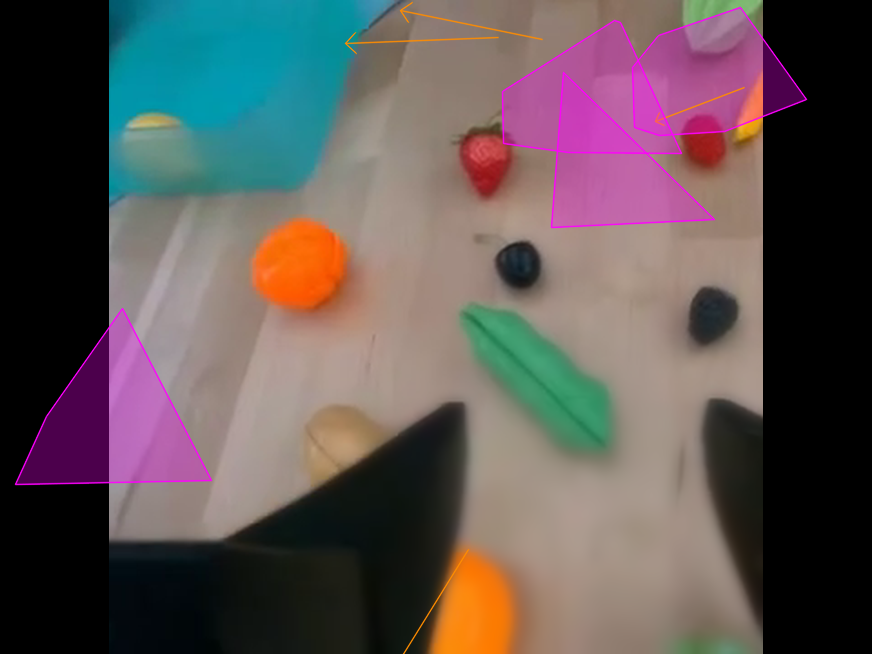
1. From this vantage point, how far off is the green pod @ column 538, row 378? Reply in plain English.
Along the camera's viewing axis, the green pod @ column 538, row 378 is 10.4 inches out.
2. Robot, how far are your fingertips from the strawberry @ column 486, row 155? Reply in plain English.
From the fingertips, the distance to the strawberry @ column 486, row 155 comes to 10.0 inches.
